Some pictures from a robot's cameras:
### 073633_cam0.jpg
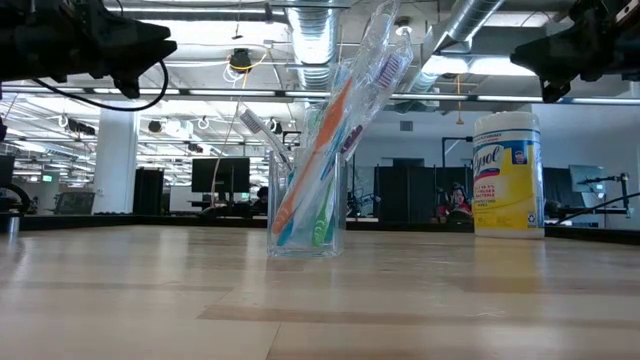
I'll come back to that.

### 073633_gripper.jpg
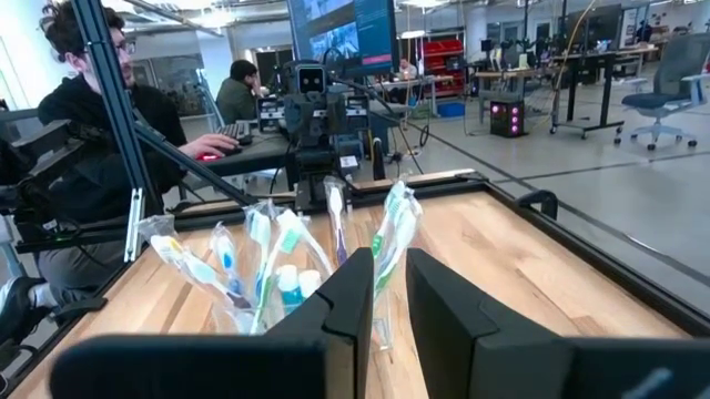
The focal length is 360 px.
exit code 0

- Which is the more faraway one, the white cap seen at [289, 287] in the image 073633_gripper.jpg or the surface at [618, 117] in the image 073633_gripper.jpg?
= surface at [618, 117] in the image 073633_gripper.jpg
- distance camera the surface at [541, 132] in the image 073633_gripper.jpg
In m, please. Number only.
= 4.97
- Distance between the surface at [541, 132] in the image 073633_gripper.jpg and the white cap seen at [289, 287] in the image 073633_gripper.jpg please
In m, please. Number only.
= 5.40
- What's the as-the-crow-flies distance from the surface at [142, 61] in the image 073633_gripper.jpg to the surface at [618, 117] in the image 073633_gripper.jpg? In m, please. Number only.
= 6.11
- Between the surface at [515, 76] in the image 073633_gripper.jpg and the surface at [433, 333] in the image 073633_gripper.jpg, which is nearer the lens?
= surface at [433, 333] in the image 073633_gripper.jpg
